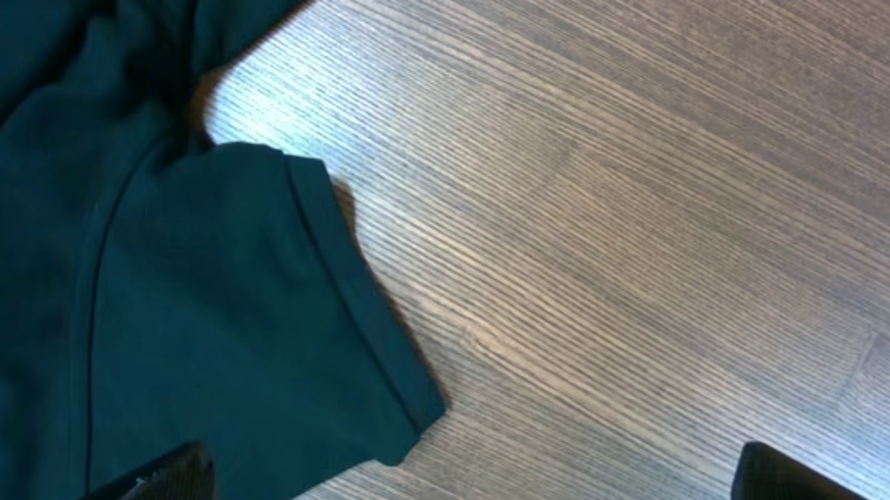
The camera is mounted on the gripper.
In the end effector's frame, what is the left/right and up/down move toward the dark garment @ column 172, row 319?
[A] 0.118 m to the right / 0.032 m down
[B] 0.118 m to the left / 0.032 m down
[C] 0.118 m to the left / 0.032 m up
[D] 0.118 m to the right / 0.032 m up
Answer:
B
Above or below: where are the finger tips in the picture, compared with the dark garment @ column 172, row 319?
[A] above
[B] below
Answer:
B
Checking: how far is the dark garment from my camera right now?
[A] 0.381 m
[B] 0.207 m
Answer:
B
